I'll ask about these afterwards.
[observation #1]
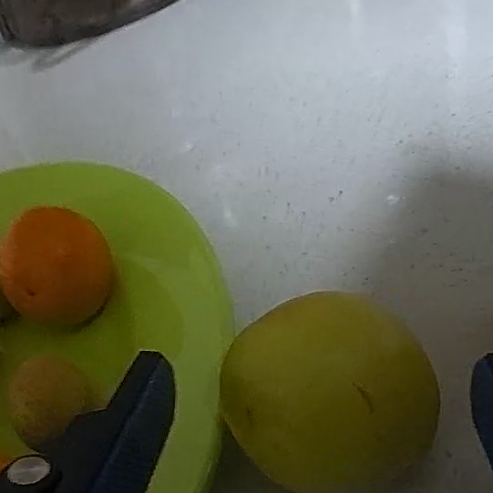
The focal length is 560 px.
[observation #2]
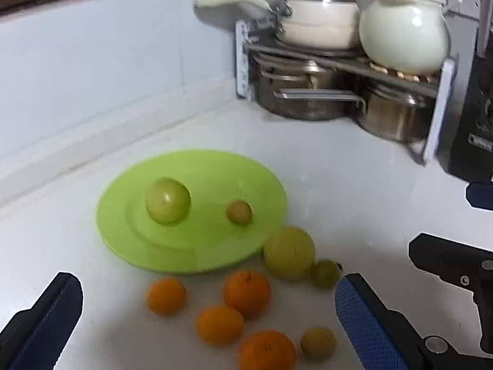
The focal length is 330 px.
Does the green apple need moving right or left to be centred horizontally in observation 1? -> Left.
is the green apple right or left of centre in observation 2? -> Left.
